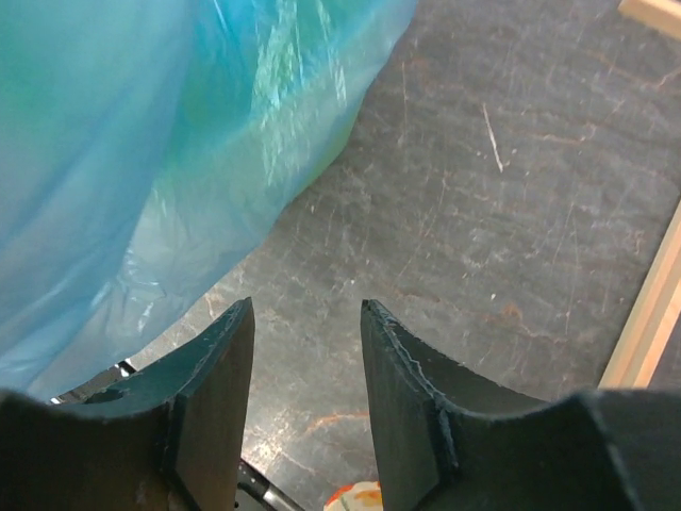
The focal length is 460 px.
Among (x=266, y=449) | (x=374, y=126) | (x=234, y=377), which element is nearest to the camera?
(x=234, y=377)

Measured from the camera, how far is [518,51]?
1.531 feet

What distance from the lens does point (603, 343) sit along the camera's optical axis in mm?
448

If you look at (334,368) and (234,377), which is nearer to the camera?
(234,377)

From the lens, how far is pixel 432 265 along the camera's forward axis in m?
0.446

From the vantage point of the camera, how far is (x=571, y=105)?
1.525 ft

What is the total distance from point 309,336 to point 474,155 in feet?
0.777

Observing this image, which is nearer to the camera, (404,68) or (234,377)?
(234,377)

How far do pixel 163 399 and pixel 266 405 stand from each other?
14.96 inches

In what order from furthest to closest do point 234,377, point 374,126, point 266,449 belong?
point 374,126 → point 266,449 → point 234,377

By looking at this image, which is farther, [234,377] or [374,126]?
[374,126]

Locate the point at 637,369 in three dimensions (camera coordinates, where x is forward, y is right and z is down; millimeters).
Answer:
(413, 257, 99)

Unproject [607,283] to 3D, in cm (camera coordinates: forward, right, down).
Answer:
(45.3, 25.3, 2.7)

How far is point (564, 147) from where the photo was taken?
46.1 centimetres

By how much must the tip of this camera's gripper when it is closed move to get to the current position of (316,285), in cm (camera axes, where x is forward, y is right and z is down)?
(29.0, -1.2, 1.2)

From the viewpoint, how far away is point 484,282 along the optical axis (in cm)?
44.7

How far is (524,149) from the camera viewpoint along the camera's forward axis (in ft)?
1.506

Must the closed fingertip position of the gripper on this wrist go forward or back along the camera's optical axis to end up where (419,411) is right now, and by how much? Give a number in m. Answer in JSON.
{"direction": "back", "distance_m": 0.083}

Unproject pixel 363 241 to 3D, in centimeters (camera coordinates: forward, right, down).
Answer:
(44.4, 2.1, -1.4)

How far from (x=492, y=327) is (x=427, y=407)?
15.87 inches

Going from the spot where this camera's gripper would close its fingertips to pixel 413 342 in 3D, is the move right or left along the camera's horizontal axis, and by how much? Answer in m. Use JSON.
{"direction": "right", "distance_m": 0.027}

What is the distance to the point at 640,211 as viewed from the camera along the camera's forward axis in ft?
1.509

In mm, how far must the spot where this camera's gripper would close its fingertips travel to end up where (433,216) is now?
321

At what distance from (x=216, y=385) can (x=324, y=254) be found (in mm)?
357

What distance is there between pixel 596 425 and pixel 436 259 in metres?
0.420

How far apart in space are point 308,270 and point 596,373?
0.945ft

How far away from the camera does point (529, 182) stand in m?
0.457
